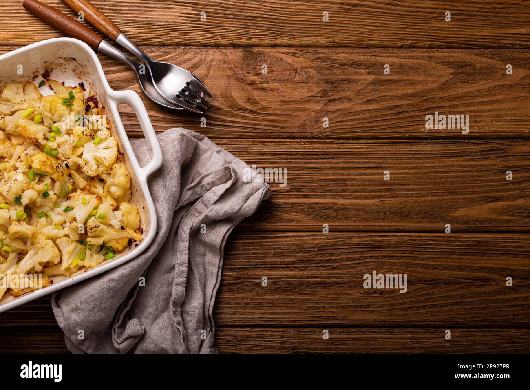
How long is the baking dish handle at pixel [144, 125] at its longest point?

Roughly 8.4 cm.

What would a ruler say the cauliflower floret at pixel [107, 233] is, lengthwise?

Roughly 5.5 cm.

